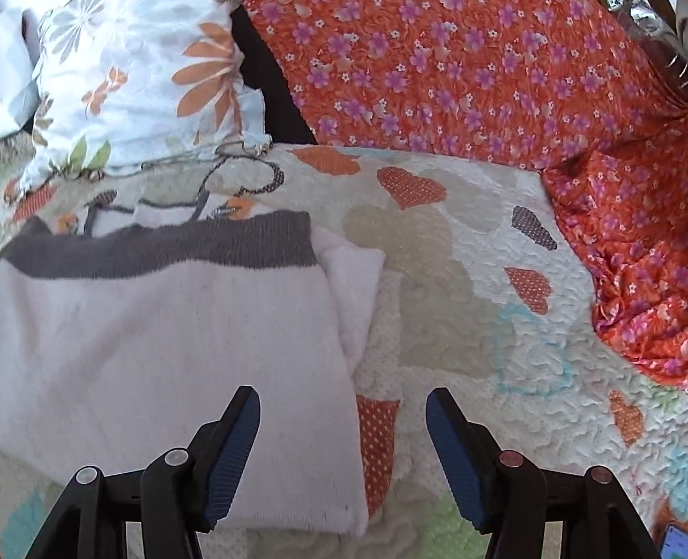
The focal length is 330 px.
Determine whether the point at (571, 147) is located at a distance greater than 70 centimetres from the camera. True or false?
False
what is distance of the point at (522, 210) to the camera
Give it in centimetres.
The z-distance from the camera to the point at (522, 210) is 39.5 centimetres.
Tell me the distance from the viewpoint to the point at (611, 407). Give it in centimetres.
The distance from the camera to the point at (611, 407) is 21.1 centimetres.
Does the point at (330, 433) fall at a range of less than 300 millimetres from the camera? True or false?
True
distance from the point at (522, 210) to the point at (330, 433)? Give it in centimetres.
The segment joining the point at (522, 210) and the point at (330, 433) has a length of 38.3 centimetres.
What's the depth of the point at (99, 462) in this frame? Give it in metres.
From the lens, the point at (99, 462) is about 0.132 metres away.
